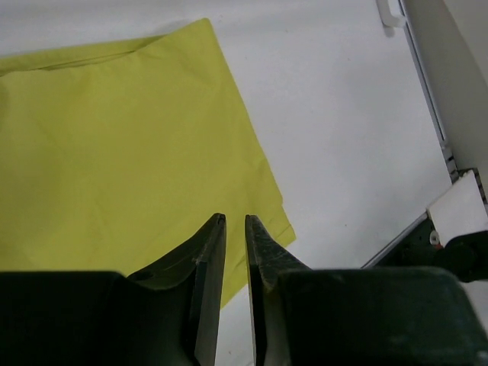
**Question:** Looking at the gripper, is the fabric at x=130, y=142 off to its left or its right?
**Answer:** left

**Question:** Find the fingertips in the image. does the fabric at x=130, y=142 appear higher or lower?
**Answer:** higher

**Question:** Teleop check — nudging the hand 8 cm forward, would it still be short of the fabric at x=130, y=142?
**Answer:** yes

